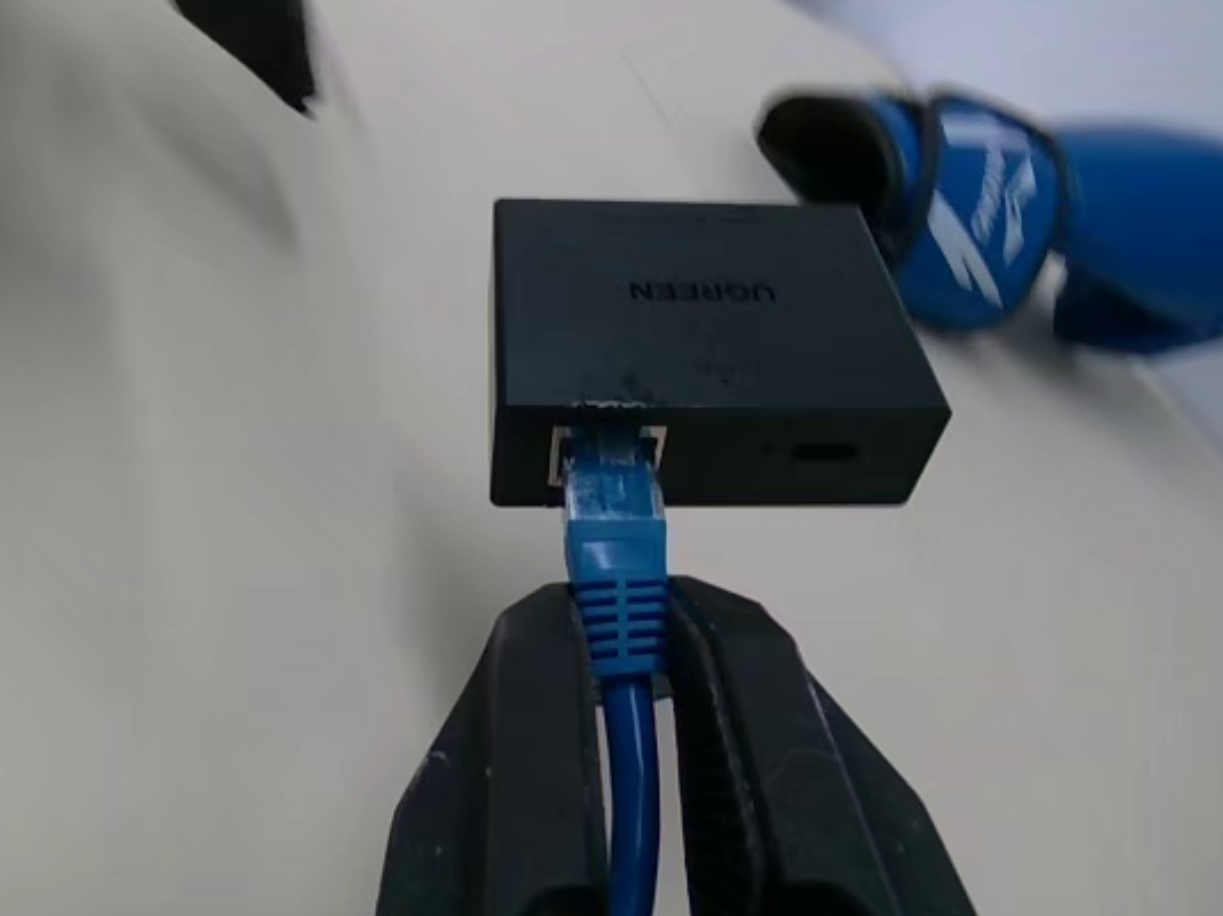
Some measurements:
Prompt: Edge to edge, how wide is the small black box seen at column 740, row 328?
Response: To grasp the small black box seen at column 740, row 328, the gripper must open about 5.3 cm.

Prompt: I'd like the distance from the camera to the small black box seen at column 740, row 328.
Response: From where the picture was taken, the small black box seen at column 740, row 328 is about 11.1 cm away.

